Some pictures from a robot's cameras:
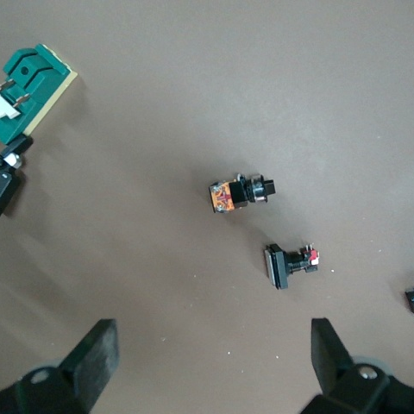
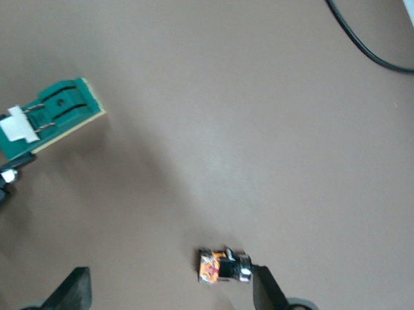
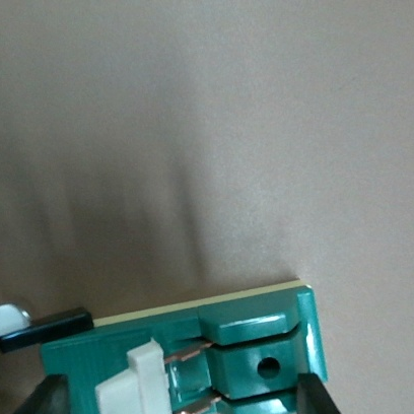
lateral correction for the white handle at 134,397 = left
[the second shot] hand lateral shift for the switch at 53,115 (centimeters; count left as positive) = 13.3
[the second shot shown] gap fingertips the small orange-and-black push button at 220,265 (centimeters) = 19.7
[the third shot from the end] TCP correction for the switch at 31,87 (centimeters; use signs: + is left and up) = 21.4, 16.9
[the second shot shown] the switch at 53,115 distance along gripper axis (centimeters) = 14.8
